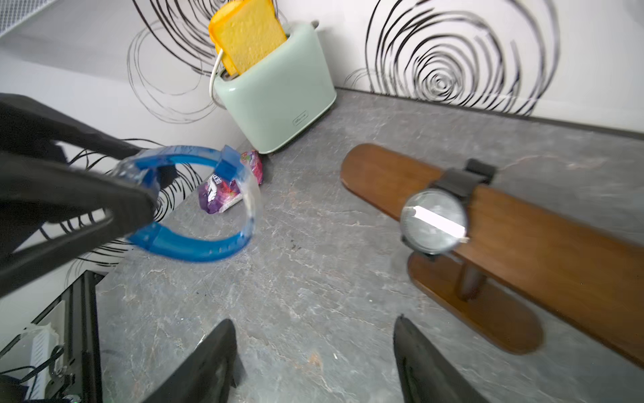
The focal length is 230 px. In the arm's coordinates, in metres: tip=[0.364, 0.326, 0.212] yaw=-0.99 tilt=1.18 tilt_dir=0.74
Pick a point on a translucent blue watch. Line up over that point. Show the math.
Translucent blue watch: at (155, 238)
Going straight down, the gripper lands at: (385, 371)
Offset right in the image ~ -0.088 m
Offset up in the image ~ 0.045 m
Image right, in the arm's axes = (cos(yaw), sin(yaw)) = (cos(-0.99), sin(-0.99)) = (0.549, -0.836)
Image up, in the arm's axes = (-sin(yaw), cos(yaw)) = (0.836, 0.549)
Move = offset right * image right + offset up * image up = -0.088 * (0.549, -0.836) + 0.045 * (0.836, 0.549) = (-0.011, 0.098) m
Goal = tip + move = (0.364, 0.326) + (-0.011, 0.098) = (0.353, 0.424) m
Distance to move = sqrt((-0.011)**2 + 0.098**2) = 0.099 m
Already lined up (within 0.02 m)? 0.099 >= 0.02, so no
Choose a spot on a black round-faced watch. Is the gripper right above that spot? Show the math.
Black round-faced watch: at (434, 210)
Going straight down, the gripper lands at: (385, 371)
Offset right in the image ~ 0.067 m
Offset up in the image ~ 0.068 m
Image right, in the arm's axes = (cos(yaw), sin(yaw)) = (cos(-0.99), sin(-0.99)) = (0.549, -0.836)
Image up, in the arm's axes = (-sin(yaw), cos(yaw)) = (0.836, 0.549)
Move = offset right * image right + offset up * image up = 0.067 * (0.549, -0.836) + 0.068 * (0.836, 0.549) = (0.094, -0.019) m
Goal = tip + move = (0.364, 0.326) + (0.094, -0.019) = (0.458, 0.307) m
Distance to move = sqrt(0.094**2 + (-0.019)**2) = 0.096 m
Lined up (within 0.02 m)? 0.096 >= 0.02, so no
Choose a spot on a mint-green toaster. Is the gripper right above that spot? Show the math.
Mint-green toaster: at (280, 95)
Going straight down, the gripper lands at: (385, 371)
Offset right in the image ~ -0.109 m
Offset up in the image ~ 0.408 m
Image right, in the arm's axes = (cos(yaw), sin(yaw)) = (cos(-0.99), sin(-0.99)) = (0.549, -0.836)
Image up, in the arm's axes = (-sin(yaw), cos(yaw)) = (0.836, 0.549)
Move = offset right * image right + offset up * image up = -0.109 * (0.549, -0.836) + 0.408 * (0.836, 0.549) = (0.281, 0.315) m
Goal = tip + move = (0.364, 0.326) + (0.281, 0.315) = (0.645, 0.641) m
Distance to move = sqrt(0.281**2 + 0.315**2) = 0.422 m
Lined up (within 0.02 m)? 0.422 >= 0.02, so no
